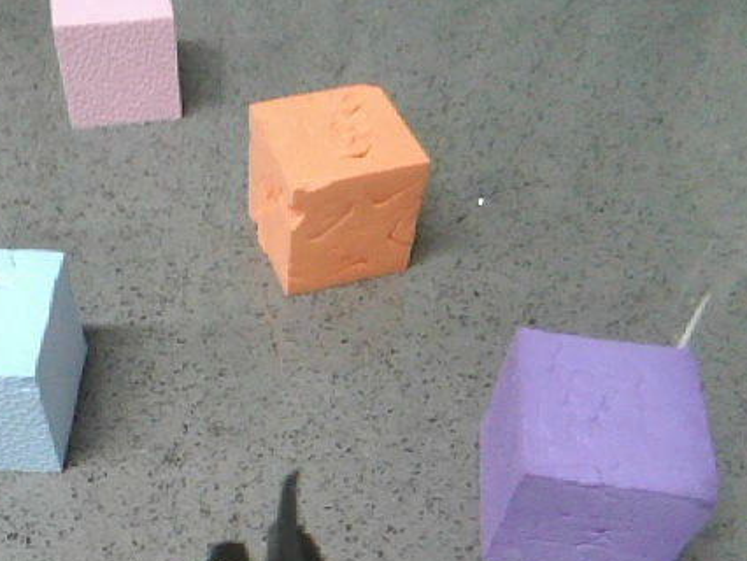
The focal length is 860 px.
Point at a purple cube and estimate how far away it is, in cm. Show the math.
Position in the image: (598, 472)
Opposite edges: (481, 442), (715, 473)
Size in the image = sqrt((715 - 481)**2 + (473 - 442)**2) = 236 px
Actual size ~ 7.8 cm
Depth = focal length * actual size / size in the image = 860 * 7.8 / 236 = 28.4 cm
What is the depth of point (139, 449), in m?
0.335
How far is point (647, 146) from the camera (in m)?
0.454
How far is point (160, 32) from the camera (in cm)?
43.1
